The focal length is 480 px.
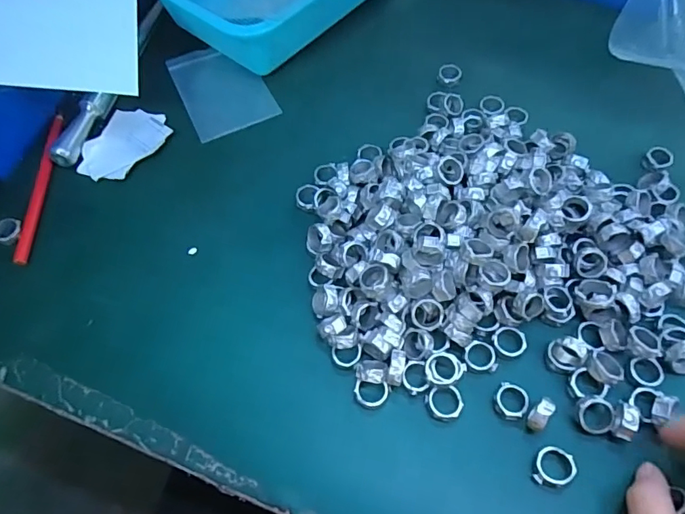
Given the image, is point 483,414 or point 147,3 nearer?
point 483,414

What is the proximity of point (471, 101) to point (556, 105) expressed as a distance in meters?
0.077

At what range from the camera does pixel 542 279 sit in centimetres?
33.6

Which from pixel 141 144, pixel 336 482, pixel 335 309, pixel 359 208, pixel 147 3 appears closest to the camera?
pixel 336 482

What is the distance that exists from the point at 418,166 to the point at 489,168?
2.12 inches

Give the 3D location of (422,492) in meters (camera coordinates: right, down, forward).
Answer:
(0.049, 0.145, 0.294)

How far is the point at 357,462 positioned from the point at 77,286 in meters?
0.251

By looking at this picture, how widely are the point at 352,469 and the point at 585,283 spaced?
0.672 feet

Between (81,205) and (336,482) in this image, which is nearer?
(336,482)

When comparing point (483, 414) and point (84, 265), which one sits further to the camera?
point (84, 265)

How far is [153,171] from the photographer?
0.421 meters

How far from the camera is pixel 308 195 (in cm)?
39.4

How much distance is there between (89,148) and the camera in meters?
0.426

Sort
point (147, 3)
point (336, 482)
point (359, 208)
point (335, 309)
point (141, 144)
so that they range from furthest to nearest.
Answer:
1. point (147, 3)
2. point (141, 144)
3. point (359, 208)
4. point (335, 309)
5. point (336, 482)

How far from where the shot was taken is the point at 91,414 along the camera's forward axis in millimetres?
327

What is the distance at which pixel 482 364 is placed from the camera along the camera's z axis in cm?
32.2

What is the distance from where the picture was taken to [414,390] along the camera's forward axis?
1.031ft

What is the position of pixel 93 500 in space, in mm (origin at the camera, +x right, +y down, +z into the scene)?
(-515, 504, 988)

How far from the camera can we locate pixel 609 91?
43.0cm

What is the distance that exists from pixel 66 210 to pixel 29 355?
0.402 ft

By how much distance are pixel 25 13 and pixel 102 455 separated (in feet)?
2.946

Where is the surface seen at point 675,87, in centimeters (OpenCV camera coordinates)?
(29.0, -14.8, 41.5)

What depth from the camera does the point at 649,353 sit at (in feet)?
1.018
